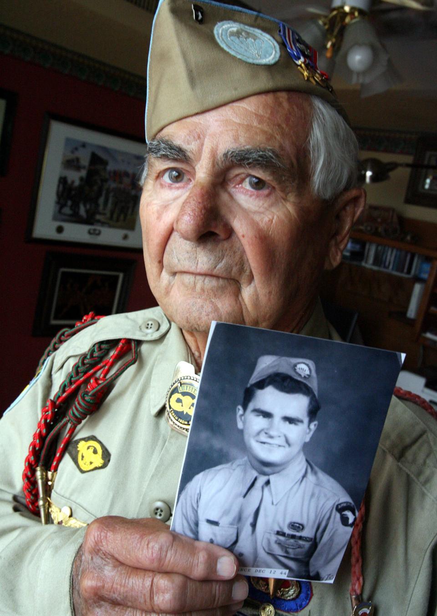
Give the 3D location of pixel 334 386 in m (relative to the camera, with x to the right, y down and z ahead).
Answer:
(0.12, 0.08, 0.51)

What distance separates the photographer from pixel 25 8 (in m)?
1.85

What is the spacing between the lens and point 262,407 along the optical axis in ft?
1.64

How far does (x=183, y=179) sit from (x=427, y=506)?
584 mm

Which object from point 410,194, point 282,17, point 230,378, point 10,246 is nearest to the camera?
point 230,378

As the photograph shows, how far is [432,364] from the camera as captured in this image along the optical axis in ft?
11.2

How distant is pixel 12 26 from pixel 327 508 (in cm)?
223

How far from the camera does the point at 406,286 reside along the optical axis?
12.0ft

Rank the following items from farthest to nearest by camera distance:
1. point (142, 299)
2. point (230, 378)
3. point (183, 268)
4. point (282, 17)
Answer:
point (142, 299), point (282, 17), point (183, 268), point (230, 378)

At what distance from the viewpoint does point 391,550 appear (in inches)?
27.2

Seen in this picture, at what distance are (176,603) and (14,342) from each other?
223 cm

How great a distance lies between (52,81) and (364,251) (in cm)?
251

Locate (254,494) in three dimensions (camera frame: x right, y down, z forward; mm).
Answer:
(37, 190, 521)

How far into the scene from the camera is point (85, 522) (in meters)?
0.76

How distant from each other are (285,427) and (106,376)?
0.43m

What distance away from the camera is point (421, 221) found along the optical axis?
352 cm

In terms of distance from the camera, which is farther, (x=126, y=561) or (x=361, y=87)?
(x=361, y=87)

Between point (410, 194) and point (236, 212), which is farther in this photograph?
point (410, 194)

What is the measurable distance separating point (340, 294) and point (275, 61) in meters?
3.48

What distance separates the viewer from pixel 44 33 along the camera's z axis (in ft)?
6.91

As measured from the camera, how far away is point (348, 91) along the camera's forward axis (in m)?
2.55

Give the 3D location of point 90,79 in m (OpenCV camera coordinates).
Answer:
(-0.60, -1.08, 2.41)

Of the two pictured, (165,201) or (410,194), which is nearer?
(165,201)
